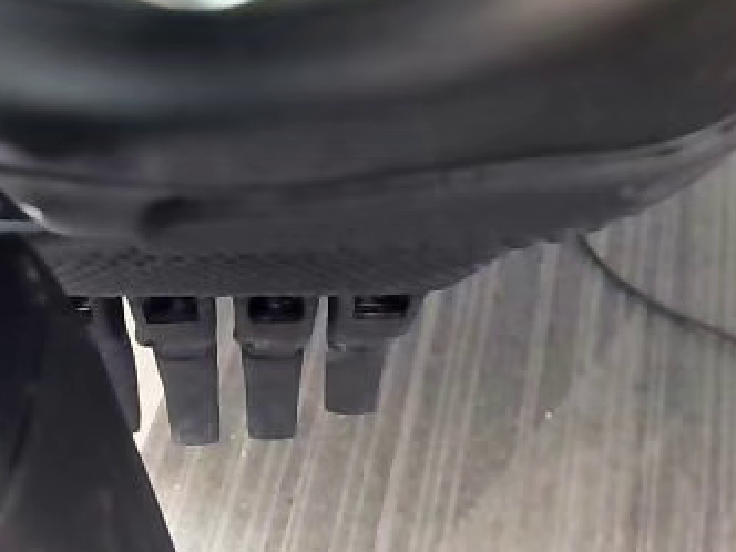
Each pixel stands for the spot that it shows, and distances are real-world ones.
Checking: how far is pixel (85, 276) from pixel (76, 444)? 1.1 in.
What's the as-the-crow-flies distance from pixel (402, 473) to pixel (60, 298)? 23.0 in.
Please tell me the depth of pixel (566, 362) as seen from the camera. 27.3 in.
